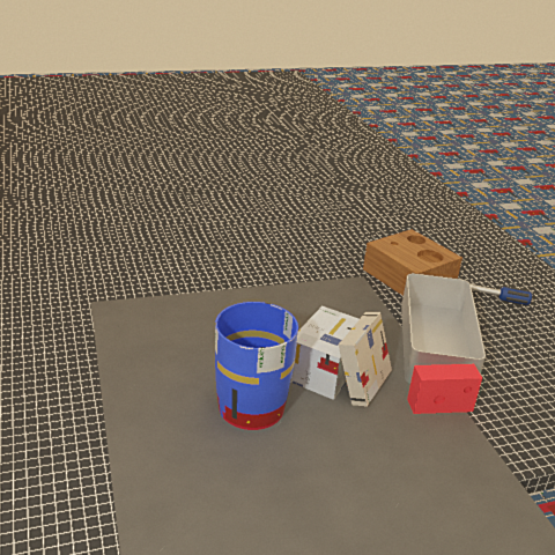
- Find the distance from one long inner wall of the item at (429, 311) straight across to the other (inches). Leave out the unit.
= 3.5
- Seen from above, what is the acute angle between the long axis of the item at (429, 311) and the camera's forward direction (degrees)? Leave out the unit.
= 5
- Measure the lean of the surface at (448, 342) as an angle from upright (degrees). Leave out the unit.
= 90
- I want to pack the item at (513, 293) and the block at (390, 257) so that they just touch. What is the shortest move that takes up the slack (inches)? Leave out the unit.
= 0.4
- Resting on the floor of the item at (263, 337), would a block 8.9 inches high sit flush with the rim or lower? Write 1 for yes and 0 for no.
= 0
